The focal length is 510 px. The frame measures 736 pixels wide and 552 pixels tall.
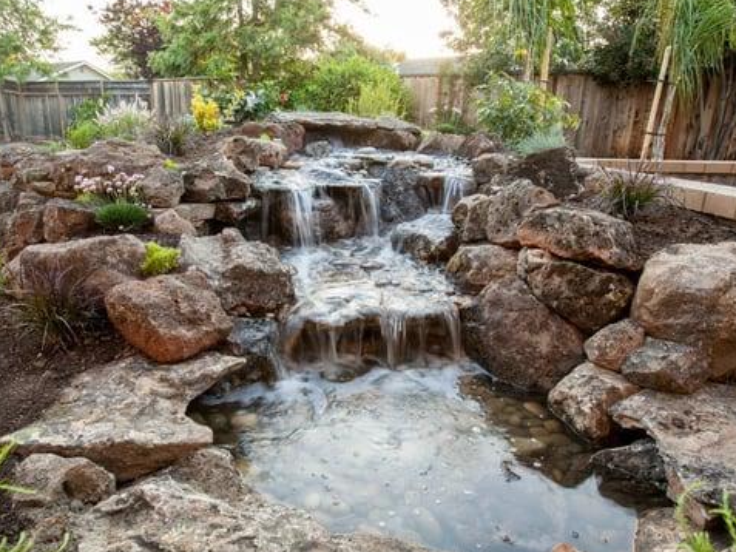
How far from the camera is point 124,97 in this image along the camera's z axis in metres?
11.9

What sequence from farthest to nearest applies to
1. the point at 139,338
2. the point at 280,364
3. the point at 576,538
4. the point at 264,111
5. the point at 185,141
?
the point at 264,111 → the point at 185,141 → the point at 280,364 → the point at 139,338 → the point at 576,538

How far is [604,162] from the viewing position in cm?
555

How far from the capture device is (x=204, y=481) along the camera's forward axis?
8.06 feet

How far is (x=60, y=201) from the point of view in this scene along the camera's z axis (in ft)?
14.0

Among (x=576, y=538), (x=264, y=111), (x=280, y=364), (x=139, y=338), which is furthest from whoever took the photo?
(x=264, y=111)

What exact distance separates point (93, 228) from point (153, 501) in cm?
281

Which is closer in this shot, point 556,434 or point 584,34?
point 556,434

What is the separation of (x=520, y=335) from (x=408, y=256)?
1801 mm

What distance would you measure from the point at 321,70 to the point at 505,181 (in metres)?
6.71

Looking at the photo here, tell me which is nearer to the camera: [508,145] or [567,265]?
[567,265]

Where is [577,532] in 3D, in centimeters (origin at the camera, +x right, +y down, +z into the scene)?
(103, 127, 254)

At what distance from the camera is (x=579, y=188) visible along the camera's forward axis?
4663 millimetres

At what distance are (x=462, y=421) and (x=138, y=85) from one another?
38.5 ft

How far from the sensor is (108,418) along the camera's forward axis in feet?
8.55

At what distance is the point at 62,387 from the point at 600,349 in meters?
3.40

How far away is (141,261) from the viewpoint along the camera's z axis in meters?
3.61

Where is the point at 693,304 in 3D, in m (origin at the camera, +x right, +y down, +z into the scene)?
(2.05, 0.18, 3.30)

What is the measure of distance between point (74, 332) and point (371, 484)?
6.92ft

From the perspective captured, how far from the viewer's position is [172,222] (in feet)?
14.2

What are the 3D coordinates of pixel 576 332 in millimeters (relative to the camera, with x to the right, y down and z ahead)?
(1535, 418, 3833)

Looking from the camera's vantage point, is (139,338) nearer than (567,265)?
Yes

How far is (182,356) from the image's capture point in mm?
3184
